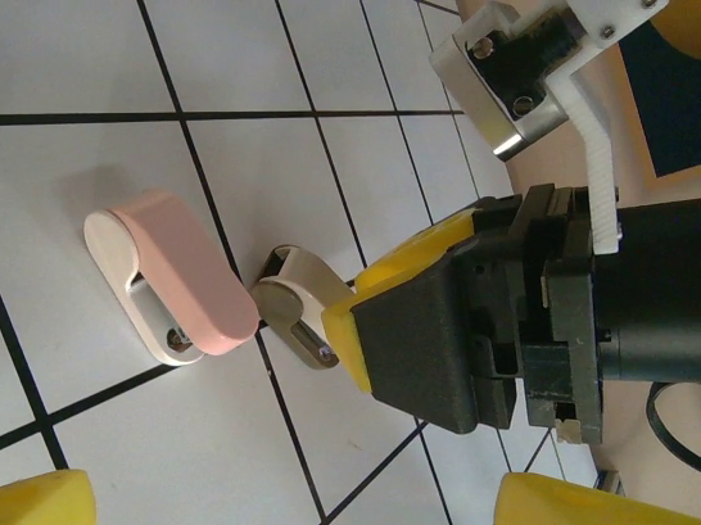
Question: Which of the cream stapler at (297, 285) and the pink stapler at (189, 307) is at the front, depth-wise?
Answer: pink stapler

